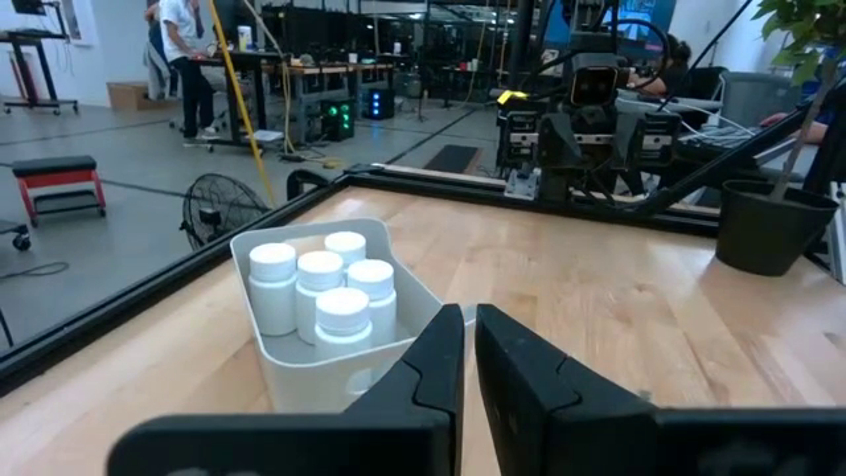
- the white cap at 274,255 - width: 1.4 inches
